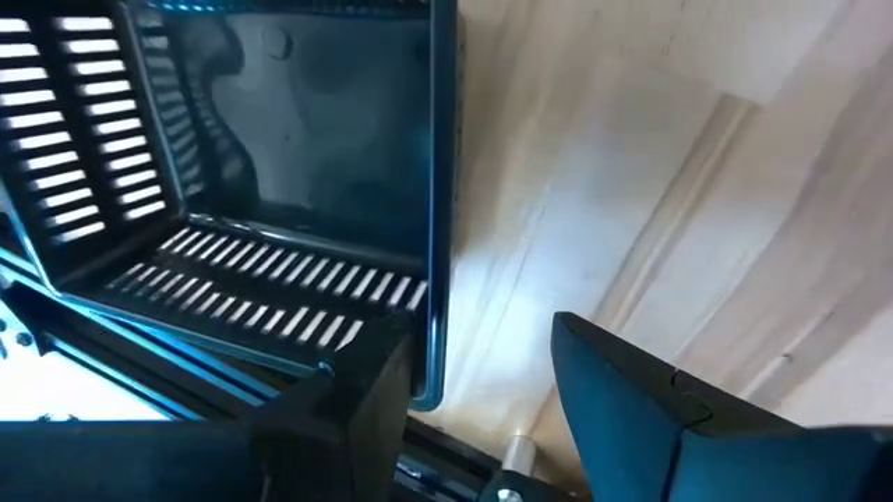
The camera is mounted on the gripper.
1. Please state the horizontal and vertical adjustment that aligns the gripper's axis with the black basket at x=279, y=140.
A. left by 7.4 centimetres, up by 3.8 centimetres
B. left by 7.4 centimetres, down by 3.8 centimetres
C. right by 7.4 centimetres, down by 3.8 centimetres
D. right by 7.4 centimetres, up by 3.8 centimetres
A
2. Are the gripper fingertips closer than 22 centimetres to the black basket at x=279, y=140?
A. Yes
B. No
A
